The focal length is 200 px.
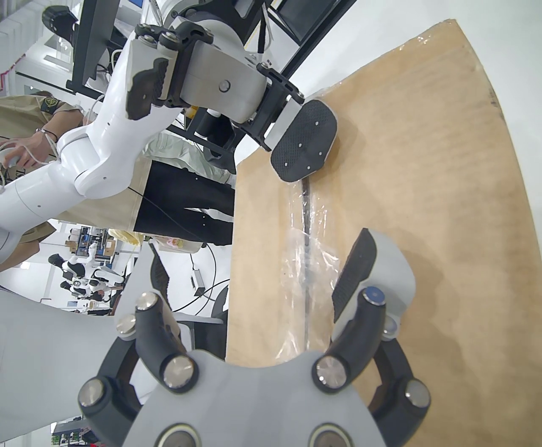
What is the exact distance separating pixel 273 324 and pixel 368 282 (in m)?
0.133

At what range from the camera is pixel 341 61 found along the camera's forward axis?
0.388 metres

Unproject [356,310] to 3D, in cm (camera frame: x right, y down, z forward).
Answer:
(2.8, 3.0, 6.8)

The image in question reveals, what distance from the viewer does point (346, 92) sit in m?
0.161

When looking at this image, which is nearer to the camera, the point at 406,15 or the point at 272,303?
the point at 272,303

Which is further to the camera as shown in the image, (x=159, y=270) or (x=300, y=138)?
(x=300, y=138)

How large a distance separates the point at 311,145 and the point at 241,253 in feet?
0.467

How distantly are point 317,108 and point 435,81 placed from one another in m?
0.071

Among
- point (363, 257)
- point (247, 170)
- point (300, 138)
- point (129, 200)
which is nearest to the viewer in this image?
point (363, 257)

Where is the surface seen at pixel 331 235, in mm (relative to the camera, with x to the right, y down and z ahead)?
(45, 12, 153)

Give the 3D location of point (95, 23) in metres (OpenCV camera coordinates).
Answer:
(-0.411, -0.460, 0.416)

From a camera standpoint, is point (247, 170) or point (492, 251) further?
point (247, 170)

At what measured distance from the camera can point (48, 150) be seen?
20.96 inches

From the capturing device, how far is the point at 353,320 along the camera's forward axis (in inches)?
2.62

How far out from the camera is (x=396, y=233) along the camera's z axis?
0.121 meters

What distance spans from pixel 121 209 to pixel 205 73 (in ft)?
2.390

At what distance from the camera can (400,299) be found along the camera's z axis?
7.1 centimetres

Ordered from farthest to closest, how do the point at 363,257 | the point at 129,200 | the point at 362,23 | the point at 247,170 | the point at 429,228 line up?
1. the point at 129,200
2. the point at 362,23
3. the point at 247,170
4. the point at 429,228
5. the point at 363,257

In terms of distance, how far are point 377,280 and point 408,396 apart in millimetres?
36

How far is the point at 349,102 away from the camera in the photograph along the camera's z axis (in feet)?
0.518

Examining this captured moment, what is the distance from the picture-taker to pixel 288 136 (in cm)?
15.3

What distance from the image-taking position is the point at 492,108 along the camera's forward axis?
0.307ft

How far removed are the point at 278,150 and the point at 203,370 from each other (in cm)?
14.2
